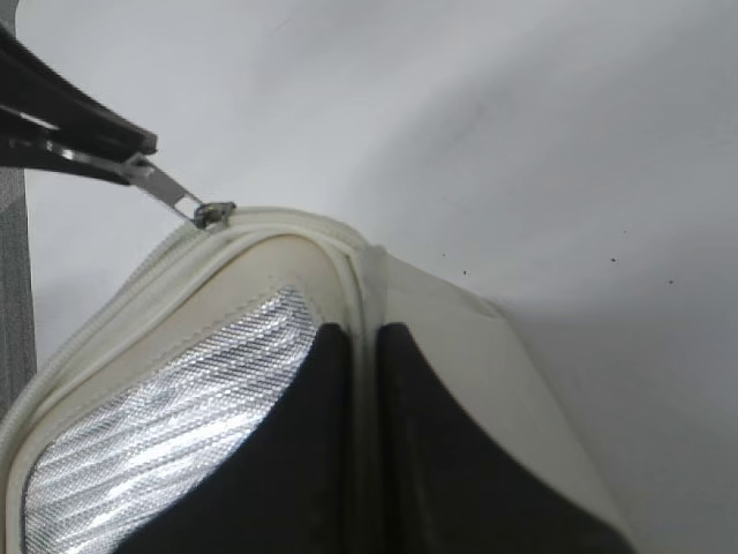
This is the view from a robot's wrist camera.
the spot at pixel 233,60 camera depth: 0.373 m
range the spot at pixel 191,354 to the spot at pixel 707,224: 0.192 m
the spot at pixel 465,238 or the spot at pixel 317,404 farther away: The spot at pixel 465,238
spatial distance the spot at pixel 465,238 to the spot at pixel 317,404: 0.189 m
camera depth of the spot at pixel 707,224: 0.217 m
camera-to-spot at pixel 652,174 distance: 0.230 m
camera-to-spot at pixel 191,354 distance: 0.136 m
